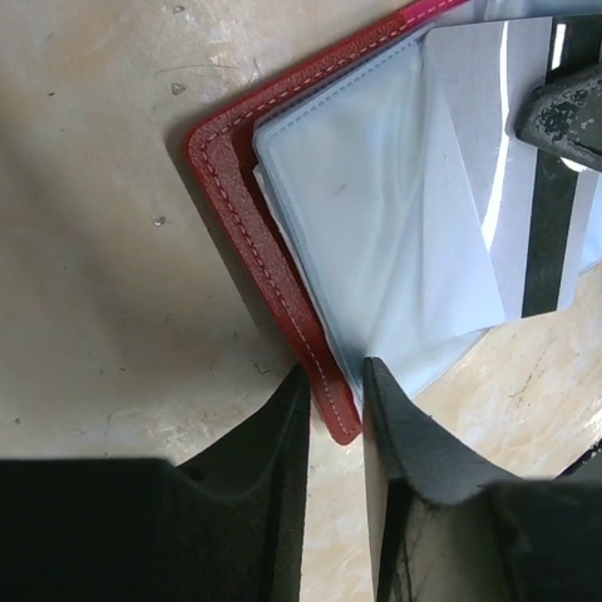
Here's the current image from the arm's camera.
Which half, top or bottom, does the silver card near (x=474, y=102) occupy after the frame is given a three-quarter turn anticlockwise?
bottom
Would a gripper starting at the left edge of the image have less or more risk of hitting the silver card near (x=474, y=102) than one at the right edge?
less
